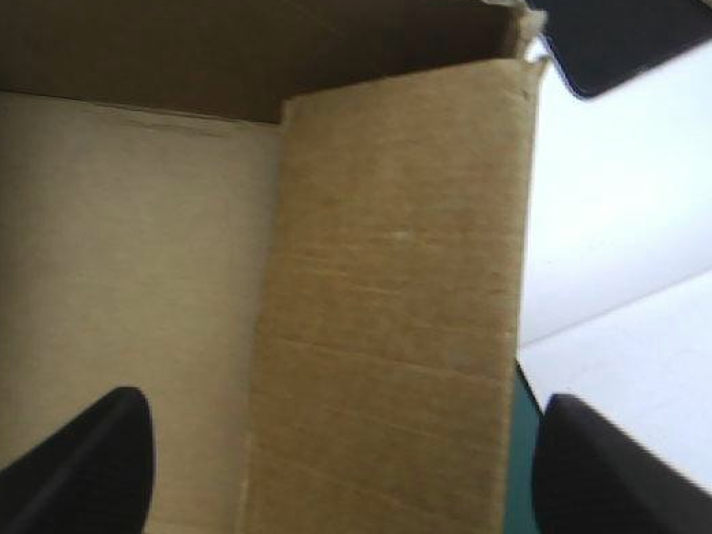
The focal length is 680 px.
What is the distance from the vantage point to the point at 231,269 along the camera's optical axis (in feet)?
0.954

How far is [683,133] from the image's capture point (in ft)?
1.187

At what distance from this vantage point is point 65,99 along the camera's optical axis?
0.977 feet

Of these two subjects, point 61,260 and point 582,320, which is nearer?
point 61,260

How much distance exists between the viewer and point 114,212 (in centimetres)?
29.3

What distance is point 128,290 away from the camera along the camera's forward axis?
29.0 cm

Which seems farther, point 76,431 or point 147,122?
point 147,122

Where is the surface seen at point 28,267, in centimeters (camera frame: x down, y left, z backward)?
(0.0, 14.2, -29.1)

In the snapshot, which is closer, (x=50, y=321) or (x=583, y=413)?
(x=583, y=413)

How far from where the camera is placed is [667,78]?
1.201ft

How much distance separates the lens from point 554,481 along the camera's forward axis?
112 millimetres

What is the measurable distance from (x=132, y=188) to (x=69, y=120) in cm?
4.2

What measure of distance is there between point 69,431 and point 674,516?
81 mm

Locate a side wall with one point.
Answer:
[394,279]

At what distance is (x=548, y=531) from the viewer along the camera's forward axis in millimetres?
115

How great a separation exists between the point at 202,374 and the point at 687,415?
0.224m

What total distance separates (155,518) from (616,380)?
21.7 cm

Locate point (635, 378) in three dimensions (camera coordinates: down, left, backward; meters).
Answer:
(0.053, -0.132, -0.327)
